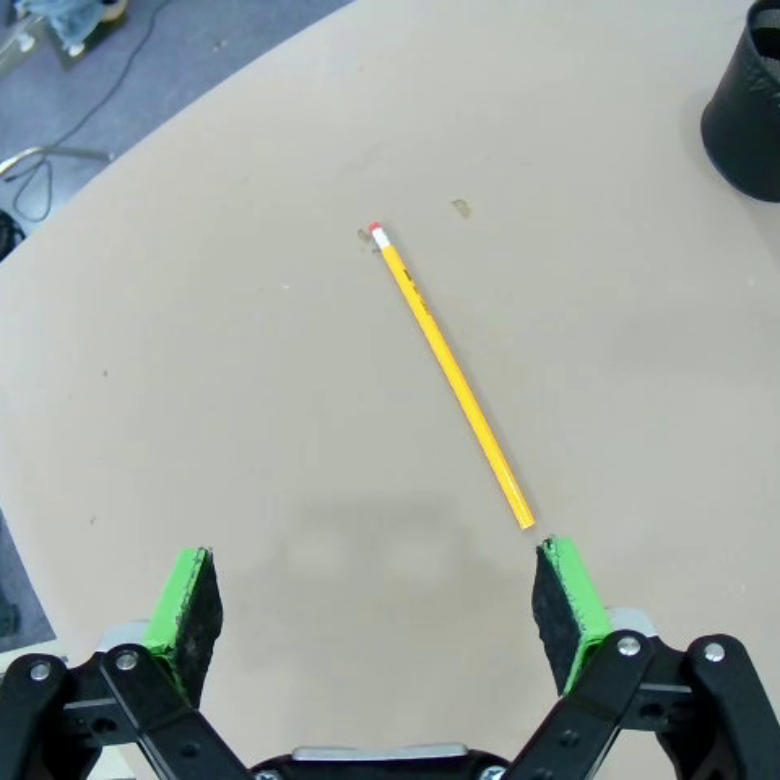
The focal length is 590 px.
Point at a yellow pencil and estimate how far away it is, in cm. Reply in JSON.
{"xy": [402, 277], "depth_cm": 31.6}
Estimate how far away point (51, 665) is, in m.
0.097
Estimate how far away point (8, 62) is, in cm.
166.5
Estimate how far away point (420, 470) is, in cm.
30.7
